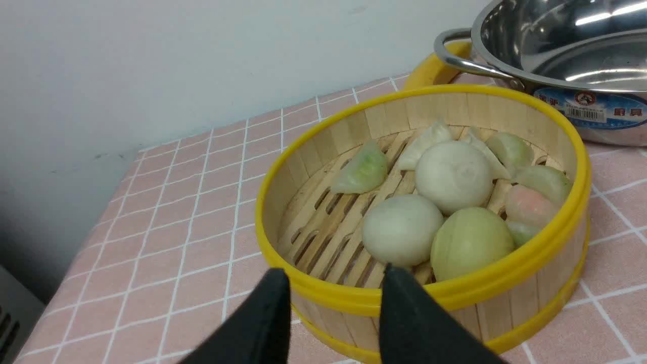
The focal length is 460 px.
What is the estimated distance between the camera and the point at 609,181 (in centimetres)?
32.2

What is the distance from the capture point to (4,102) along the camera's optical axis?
0.55m

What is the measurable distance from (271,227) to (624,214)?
234 mm

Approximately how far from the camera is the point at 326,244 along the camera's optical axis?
0.34 m

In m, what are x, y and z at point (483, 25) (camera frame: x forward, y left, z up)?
(0.417, -0.143, 0.148)

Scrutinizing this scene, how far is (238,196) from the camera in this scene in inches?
17.55

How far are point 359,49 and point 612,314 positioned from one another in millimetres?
384

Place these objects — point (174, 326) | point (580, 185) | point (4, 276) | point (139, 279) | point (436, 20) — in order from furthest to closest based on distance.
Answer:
point (4, 276)
point (436, 20)
point (139, 279)
point (174, 326)
point (580, 185)

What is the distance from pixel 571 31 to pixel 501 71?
169mm

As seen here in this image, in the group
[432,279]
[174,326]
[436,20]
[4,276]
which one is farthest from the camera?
[4,276]

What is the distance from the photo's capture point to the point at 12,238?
68.3 cm

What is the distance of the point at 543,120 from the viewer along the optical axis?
0.31 meters

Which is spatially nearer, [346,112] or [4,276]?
[346,112]

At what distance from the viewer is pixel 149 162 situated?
559mm

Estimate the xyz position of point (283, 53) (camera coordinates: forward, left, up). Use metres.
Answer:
(0.531, 0.049, 0.156)

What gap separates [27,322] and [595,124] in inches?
27.46

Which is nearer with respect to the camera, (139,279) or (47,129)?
(139,279)

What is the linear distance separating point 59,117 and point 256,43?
0.27 meters

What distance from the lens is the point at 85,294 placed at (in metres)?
0.39

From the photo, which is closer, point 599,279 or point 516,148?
point 599,279

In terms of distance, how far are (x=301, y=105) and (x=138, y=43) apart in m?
0.20

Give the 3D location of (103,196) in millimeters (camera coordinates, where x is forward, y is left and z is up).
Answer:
(643, 311, -13)

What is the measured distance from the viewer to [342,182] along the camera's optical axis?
37.5 cm
